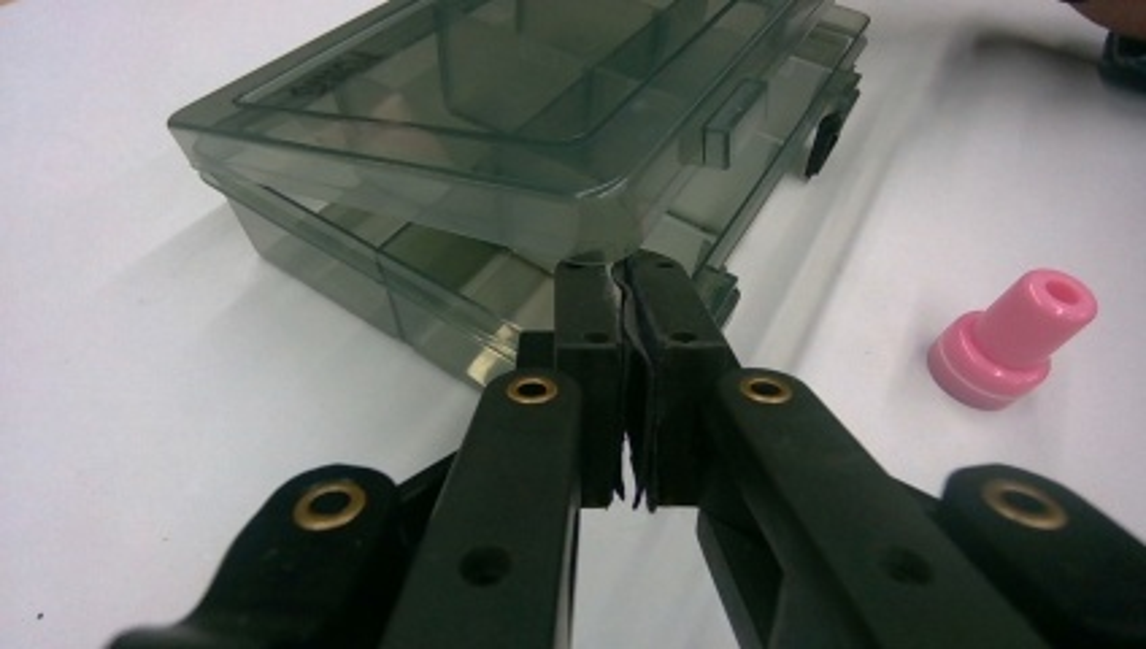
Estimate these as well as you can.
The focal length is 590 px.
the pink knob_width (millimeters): 23
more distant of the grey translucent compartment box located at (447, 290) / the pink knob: pink knob
